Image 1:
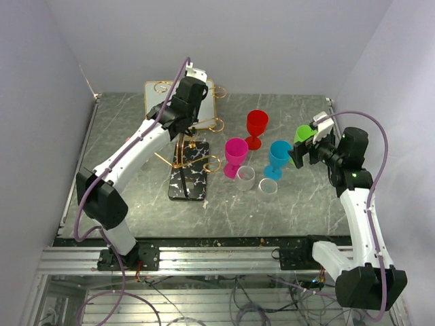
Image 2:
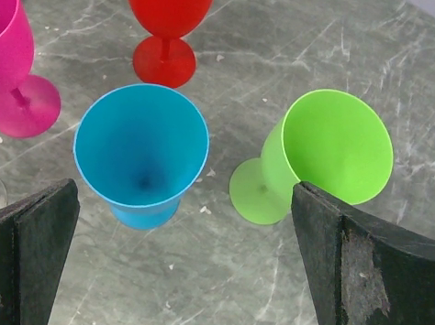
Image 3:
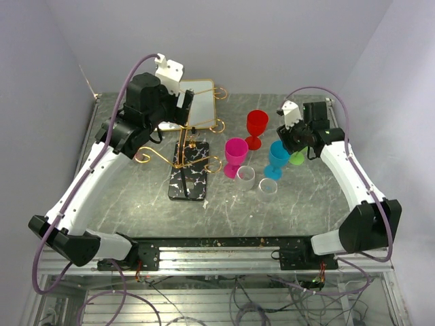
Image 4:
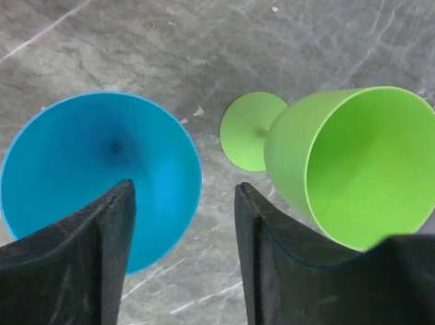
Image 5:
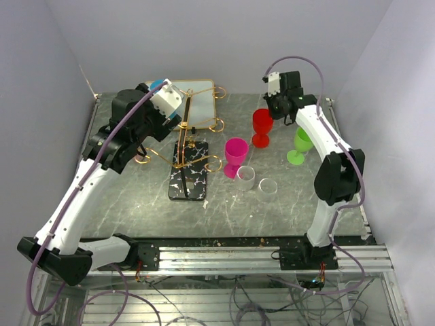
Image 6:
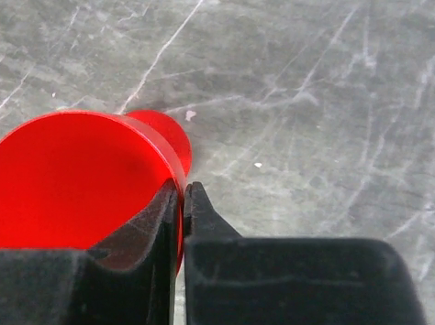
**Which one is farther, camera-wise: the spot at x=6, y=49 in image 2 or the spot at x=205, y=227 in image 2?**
My answer is the spot at x=205, y=227 in image 2.

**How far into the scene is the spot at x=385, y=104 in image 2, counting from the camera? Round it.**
Approximately 0.47 m.

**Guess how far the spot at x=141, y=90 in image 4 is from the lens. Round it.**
Roughly 0.30 m.

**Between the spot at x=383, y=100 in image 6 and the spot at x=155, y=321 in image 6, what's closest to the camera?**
I'd say the spot at x=155, y=321 in image 6.

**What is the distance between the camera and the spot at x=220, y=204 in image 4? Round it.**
0.34 m.

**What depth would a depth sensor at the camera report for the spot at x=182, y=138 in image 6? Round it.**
It's about 0.30 m away.

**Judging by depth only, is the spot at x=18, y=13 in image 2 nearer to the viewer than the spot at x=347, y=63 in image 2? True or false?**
True

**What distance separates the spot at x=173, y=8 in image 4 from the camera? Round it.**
Looks like 0.30 m.

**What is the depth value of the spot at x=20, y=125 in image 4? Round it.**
Roughly 0.29 m from the viewpoint.

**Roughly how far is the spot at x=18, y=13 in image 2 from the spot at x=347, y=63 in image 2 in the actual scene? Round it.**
Approximately 0.39 m.

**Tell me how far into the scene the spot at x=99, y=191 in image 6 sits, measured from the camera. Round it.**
0.18 m, roughly.

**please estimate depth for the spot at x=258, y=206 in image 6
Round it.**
0.34 m.

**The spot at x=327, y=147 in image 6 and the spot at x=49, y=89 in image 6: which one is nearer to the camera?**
The spot at x=49, y=89 in image 6 is closer to the camera.

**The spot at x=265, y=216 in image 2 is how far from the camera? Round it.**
Depth: 0.40 m.

